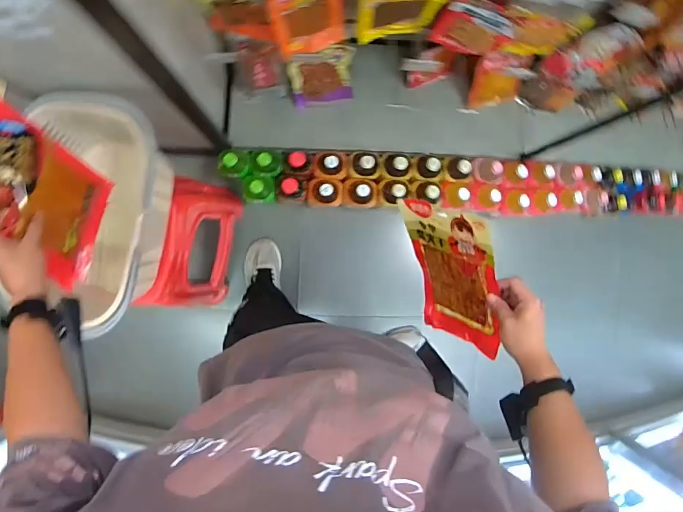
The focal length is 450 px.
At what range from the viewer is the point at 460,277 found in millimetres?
662

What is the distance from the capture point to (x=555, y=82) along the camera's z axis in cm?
121.1

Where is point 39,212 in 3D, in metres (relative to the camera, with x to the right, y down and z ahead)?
(-0.407, -0.047, 0.508)

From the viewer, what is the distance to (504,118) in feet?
4.121

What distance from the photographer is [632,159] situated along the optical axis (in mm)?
1300

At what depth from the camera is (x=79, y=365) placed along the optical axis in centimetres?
47.3

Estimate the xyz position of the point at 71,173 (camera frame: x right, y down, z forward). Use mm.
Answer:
(-407, -116, 581)

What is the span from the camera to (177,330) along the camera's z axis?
154.7cm

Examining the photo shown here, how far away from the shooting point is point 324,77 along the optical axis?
1171 millimetres

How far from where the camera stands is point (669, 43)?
773mm

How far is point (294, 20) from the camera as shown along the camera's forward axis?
887 mm

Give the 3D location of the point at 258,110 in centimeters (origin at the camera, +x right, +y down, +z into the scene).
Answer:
(-23.8, -42.1, 123.5)
